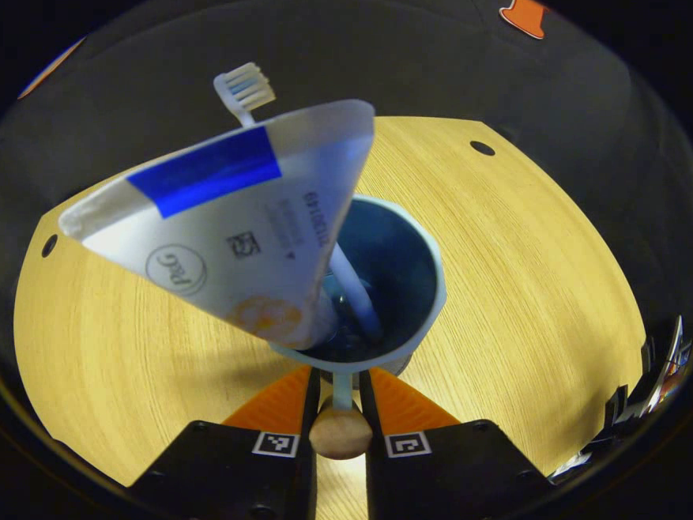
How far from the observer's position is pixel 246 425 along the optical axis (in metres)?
0.067

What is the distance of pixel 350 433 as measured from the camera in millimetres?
68

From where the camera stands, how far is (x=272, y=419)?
73 millimetres

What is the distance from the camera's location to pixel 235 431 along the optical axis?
59mm

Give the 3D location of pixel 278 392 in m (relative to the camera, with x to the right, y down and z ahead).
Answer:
(-0.029, 0.067, 0.095)

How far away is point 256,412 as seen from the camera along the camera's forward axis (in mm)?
77

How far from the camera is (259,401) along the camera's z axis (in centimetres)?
8.6

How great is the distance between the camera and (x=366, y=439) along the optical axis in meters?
0.066

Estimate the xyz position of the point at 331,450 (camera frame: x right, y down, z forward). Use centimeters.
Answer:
(-0.4, 7.3, 6.2)

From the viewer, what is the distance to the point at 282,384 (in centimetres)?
10.4

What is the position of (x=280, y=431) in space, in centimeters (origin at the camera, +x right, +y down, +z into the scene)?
(-2.1, 6.6, 6.5)

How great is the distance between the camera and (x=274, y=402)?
8.6 cm
